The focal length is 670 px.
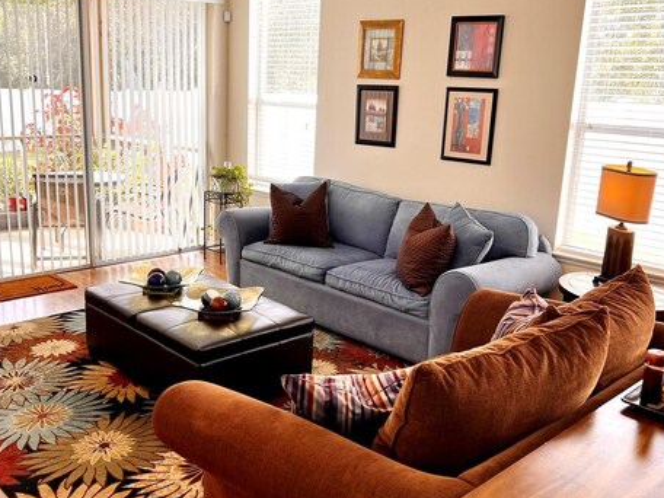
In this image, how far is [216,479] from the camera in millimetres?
2059

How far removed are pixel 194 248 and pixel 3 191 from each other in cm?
185

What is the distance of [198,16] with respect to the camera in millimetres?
5797

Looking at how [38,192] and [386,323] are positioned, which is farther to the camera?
[38,192]

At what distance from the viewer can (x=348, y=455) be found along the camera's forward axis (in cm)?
156

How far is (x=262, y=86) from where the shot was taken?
19.2 feet

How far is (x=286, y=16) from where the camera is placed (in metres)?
5.53

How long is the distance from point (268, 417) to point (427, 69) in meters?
3.38

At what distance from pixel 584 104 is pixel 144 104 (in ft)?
11.3

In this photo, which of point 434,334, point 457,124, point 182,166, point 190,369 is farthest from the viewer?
point 182,166

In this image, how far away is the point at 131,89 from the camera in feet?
17.8

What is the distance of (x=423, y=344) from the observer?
3712 millimetres

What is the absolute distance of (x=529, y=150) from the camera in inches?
162

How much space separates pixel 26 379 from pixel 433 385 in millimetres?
2721

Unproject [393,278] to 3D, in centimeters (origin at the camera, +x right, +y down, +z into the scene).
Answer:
(36, 17, 396)

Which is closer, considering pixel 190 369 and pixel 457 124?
pixel 190 369

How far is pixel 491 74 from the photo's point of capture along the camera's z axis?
4217 mm

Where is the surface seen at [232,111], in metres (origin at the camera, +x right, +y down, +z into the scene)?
(-0.92, -1.27, 6.15)

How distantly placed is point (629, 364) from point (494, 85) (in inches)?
100

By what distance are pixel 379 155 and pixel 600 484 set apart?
3.73 meters

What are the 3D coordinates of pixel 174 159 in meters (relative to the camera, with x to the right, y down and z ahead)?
(-1.39, -0.79, 5.86)

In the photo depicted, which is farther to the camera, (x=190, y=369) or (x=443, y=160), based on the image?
(x=443, y=160)

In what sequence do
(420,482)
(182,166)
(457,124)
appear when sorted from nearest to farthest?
(420,482) < (457,124) < (182,166)
